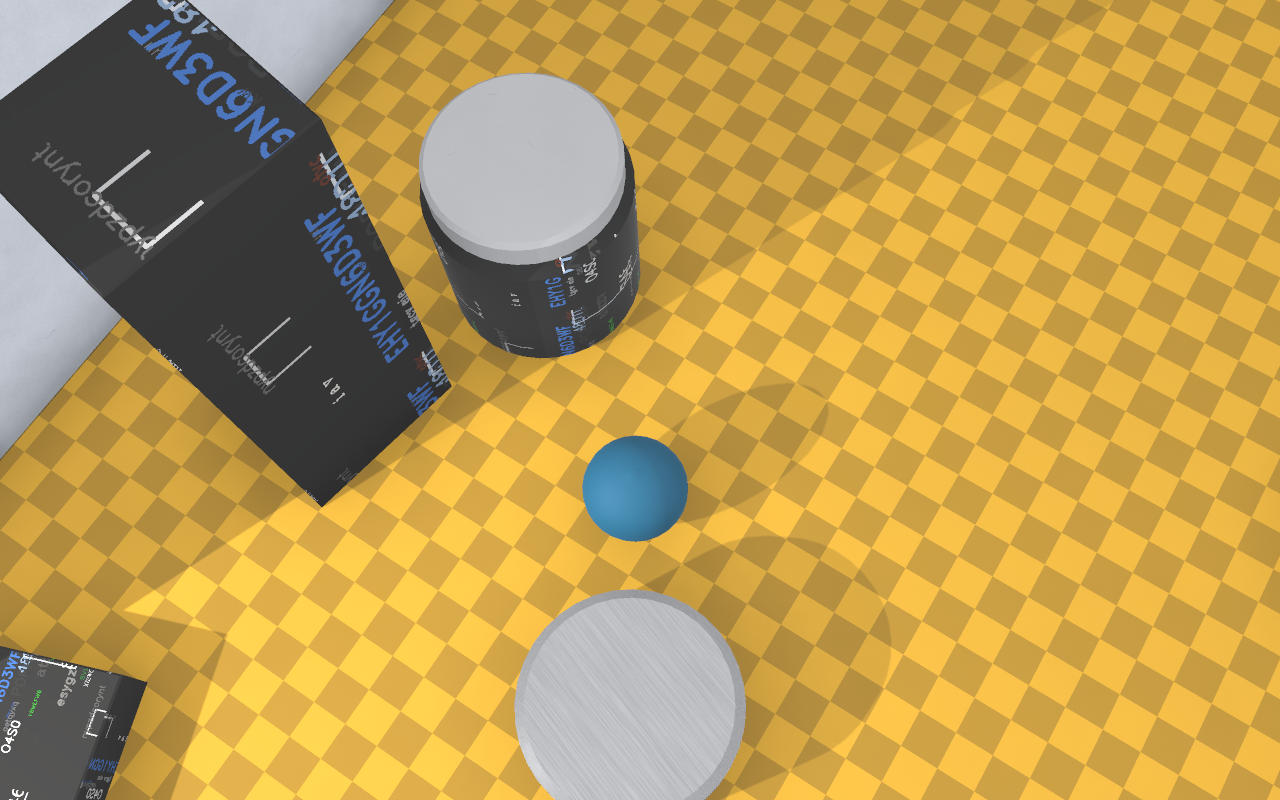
Input: What's the depth to the can located at (630, 701)? Roughly is fine.
Output: approx. 17 inches
Input: Find the depth of the jar located at (533, 213). Roughly is fine.
Output: approx. 17 inches
Input: Which sits closer to the camera, the box located at (222, 236) or the ball located at (635, 488), in this frame?
Output: the box
Input: So how far away from us is the spot at pixel (233, 430) in this picture? Roughly is fine.
Output: approx. 20 inches
